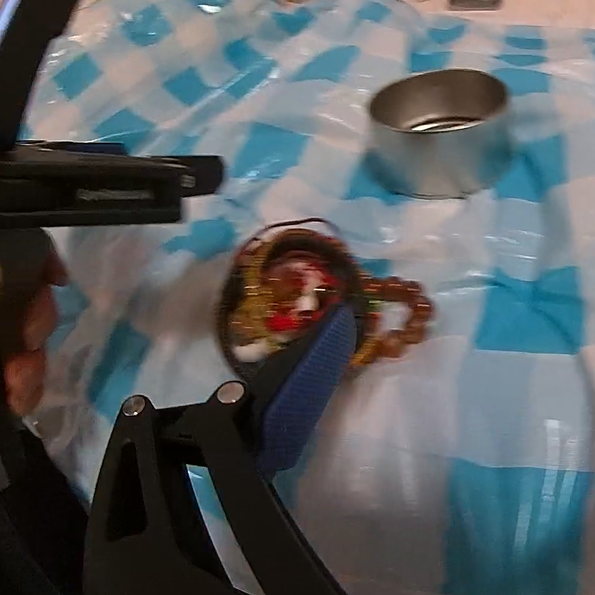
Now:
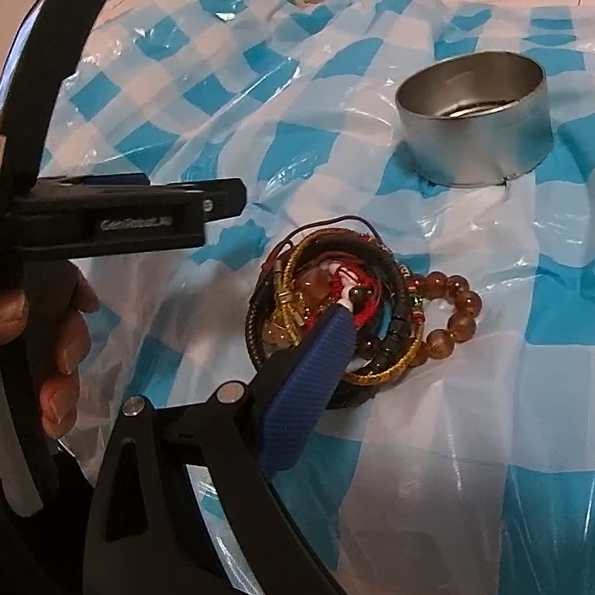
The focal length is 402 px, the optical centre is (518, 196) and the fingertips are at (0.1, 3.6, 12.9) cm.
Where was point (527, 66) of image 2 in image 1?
[493, 86]
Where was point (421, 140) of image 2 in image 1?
[387, 150]
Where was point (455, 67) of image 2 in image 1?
[425, 81]
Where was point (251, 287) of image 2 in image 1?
[221, 279]
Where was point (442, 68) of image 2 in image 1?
[413, 81]
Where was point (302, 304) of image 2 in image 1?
[269, 298]
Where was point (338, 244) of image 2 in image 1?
[304, 244]
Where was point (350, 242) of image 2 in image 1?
[316, 243]
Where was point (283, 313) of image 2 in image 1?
[250, 305]
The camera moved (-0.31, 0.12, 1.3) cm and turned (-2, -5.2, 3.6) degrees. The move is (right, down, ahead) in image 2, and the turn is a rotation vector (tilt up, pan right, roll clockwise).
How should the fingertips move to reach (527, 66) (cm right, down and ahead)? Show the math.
Match in image 1: (493, 86)
Lens distortion: small
Corrected for the turn = (493, 86) rotated by (2, 5.2, -3.6) degrees = (522, 72)
Disparity in y = 72 - 66 = 6 px, too small to triangulate
Depth by eye: about 26.9 cm
Right of the camera: about 0.6 cm
Down from the camera: about -9.0 cm
From the fingertips = (right, down, depth) - fingertips = (0.6, -9.0, 26.9) - (0.1, 3.6, 12.9) = (0.5, -12.6, 14.0) cm
Between the fingers? no
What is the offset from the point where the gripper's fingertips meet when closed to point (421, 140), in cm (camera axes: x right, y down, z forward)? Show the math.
Match in image 1: (387, 150)
Lens distortion: small
Corrected for the turn = (387, 150) rotated by (2, 5.2, -3.6) degrees = (423, 144)
Disparity in y = 144 - 140 = 4 px, too small to triangulate
Depth by eye: about 23.1 cm
Right of the camera: about -5.7 cm
Down from the camera: about -3.3 cm
From the fingertips = (right, down, depth) - fingertips = (-5.7, -3.3, 23.1) - (0.1, 3.6, 12.9) = (-5.8, -6.9, 10.2) cm
Between the fingers? no
